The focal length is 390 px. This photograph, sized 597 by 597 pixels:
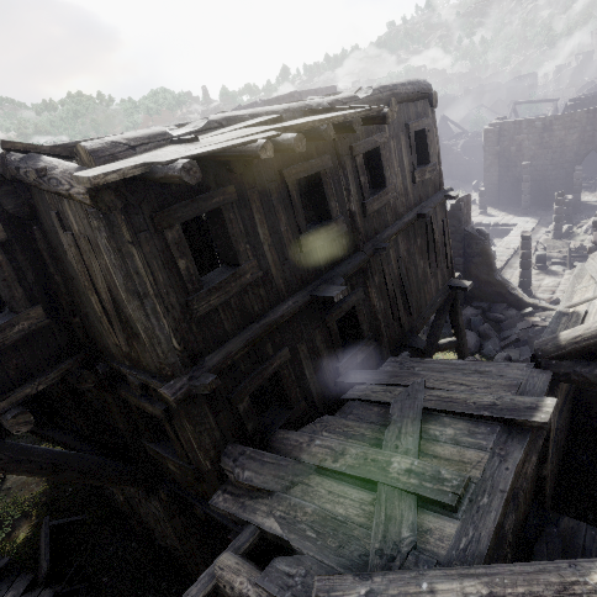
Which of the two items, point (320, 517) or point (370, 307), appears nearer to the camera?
point (320, 517)

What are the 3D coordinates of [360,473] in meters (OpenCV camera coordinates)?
(0.79, 2.18, 4.87)

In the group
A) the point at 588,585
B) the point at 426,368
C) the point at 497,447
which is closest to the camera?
the point at 588,585

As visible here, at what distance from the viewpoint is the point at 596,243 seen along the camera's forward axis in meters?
15.6

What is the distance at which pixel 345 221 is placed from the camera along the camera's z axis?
25.8 feet

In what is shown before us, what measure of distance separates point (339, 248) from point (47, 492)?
38.0ft

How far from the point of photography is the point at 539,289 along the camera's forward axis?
64.0 feet

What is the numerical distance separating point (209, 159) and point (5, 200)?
2987 millimetres

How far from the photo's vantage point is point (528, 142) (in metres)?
30.3

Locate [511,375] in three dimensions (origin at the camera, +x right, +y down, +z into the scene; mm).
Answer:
(3237, 1170, 5710)

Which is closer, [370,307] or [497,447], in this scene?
[497,447]

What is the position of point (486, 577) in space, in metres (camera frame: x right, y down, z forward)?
(1.50, 2.22, 3.00)

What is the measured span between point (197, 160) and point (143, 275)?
5.48 ft

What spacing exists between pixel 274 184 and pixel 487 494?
5.20 metres

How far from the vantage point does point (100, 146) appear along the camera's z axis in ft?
15.0

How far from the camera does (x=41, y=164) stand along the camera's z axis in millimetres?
5132

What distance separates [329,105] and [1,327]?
628 cm

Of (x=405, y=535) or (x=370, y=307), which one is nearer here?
(x=405, y=535)

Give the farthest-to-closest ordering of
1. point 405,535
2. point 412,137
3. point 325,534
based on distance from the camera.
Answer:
1. point 412,137
2. point 325,534
3. point 405,535

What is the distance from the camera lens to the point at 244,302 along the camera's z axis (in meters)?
6.13

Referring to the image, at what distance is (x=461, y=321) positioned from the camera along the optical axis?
42.0ft

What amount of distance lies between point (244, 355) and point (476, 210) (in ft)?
109

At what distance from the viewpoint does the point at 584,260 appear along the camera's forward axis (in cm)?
2093
